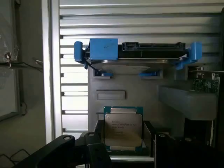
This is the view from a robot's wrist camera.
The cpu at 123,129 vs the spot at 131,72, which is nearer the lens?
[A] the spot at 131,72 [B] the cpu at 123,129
[B]

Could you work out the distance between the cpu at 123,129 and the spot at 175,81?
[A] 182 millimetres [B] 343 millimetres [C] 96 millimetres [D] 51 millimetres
[A]

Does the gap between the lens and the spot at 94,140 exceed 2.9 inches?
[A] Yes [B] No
[A]

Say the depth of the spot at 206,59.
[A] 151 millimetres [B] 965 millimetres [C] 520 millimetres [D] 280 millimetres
[D]

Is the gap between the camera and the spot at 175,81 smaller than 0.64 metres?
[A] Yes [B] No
[A]

